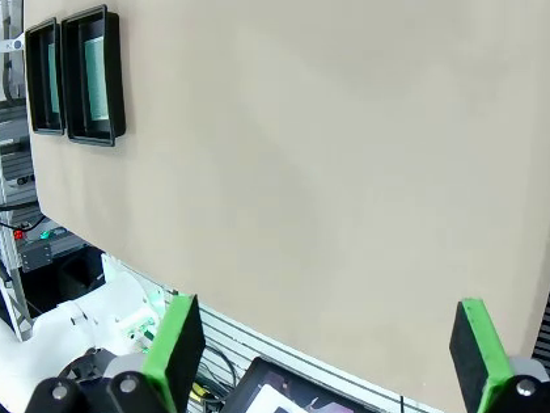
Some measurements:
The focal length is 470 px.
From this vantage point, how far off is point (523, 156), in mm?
307 mm
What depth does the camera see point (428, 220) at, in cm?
37.3 cm
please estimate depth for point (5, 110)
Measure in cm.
212.9 cm
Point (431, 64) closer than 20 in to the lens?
yes
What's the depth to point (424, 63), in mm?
336 mm
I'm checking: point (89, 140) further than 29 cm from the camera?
yes
